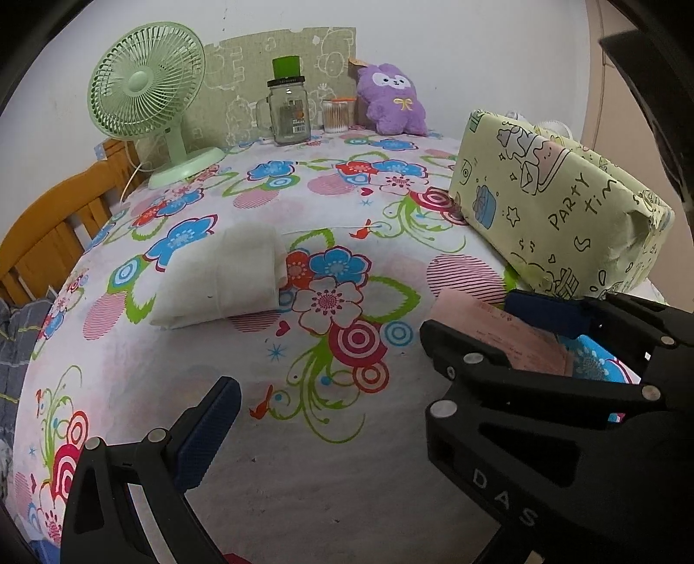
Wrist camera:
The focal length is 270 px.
The z-distance from the camera to point (352, 78) is 47.7 cm.
Out of point (385, 193) and point (197, 435), closest to the camera is point (197, 435).
A string stretched from point (352, 78) to point (197, 435) would measure 71.7 cm.
Point (354, 452) is at a depth of 9.9 cm.
A straight line from point (301, 341) to point (202, 217) would be 21.0 cm long.
Of point (210, 374) and point (202, 217), the one farther from the camera is point (202, 217).
The camera is separated from point (301, 341) by 13.8 cm.
